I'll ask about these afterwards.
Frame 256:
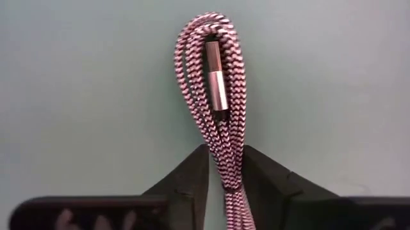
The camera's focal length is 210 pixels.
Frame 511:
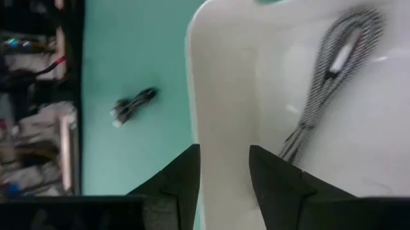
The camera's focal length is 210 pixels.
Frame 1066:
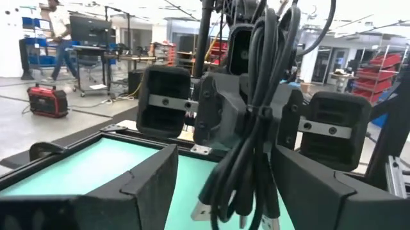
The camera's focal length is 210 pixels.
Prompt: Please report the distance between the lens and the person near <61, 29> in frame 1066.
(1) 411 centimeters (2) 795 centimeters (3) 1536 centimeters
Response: 1

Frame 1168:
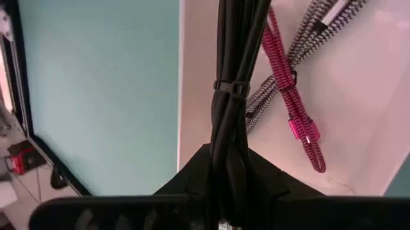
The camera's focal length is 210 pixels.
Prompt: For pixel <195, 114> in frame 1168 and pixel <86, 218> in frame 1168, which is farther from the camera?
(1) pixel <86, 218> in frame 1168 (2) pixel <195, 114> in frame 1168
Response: 2

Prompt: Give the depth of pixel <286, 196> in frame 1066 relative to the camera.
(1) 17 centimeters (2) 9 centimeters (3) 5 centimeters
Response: 2

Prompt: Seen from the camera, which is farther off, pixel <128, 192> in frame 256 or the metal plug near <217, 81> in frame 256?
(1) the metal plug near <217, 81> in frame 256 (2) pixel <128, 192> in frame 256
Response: 2

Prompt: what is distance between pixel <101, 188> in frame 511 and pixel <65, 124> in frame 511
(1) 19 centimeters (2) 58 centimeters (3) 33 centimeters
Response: 1

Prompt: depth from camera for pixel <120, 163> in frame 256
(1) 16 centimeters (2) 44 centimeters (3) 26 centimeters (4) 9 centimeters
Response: 1

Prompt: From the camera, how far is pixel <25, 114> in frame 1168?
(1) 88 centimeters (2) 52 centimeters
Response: 2

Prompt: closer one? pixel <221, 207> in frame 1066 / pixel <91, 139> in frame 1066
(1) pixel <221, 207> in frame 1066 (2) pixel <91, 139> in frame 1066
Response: 1

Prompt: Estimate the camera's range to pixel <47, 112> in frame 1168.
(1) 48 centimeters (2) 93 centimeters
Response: 1

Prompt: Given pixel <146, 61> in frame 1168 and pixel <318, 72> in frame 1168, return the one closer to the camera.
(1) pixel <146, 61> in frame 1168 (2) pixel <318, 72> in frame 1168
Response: 2

